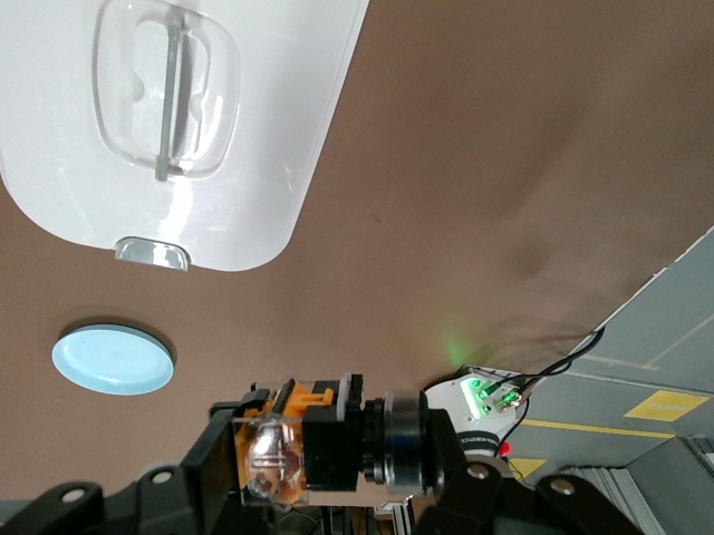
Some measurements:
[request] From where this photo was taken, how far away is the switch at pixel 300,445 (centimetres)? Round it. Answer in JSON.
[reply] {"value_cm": 14}
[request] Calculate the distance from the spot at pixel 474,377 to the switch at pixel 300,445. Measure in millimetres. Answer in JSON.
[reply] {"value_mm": 789}
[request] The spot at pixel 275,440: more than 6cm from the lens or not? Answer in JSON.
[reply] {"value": true}
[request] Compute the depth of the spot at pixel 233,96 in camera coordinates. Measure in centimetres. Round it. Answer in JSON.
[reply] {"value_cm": 32}
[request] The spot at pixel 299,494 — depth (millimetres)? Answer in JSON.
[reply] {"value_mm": 145}
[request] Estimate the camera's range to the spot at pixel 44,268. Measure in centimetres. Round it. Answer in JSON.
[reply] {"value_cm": 60}
